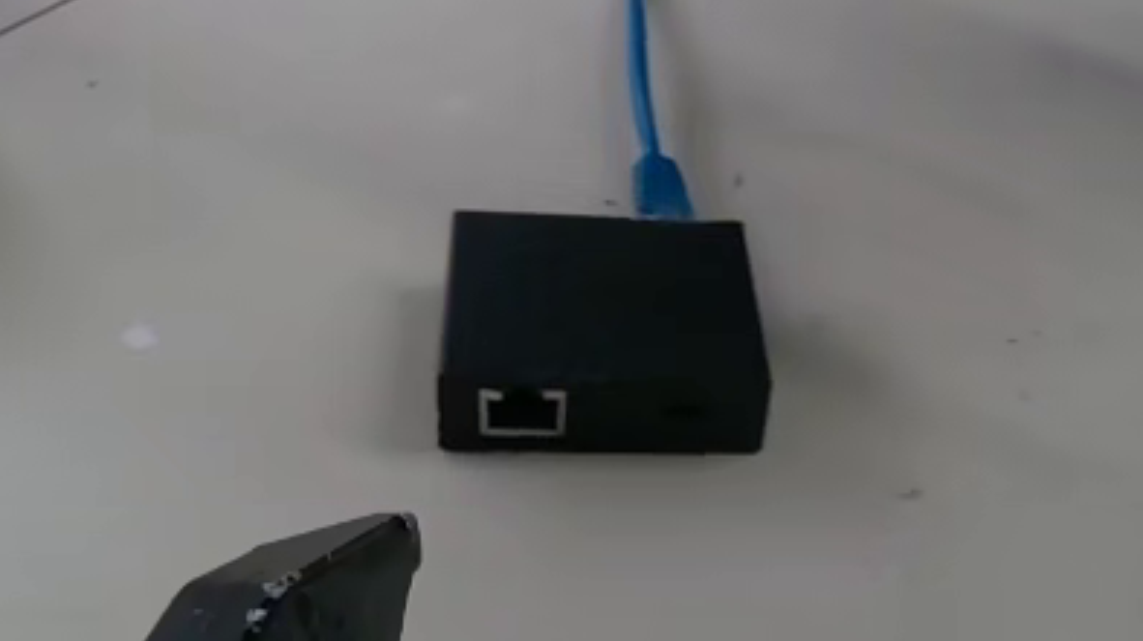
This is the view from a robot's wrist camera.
For this image, determine the depth of the small black box. Answer: around 181 millimeters
how wide the small black box is? Answer: around 50 millimeters
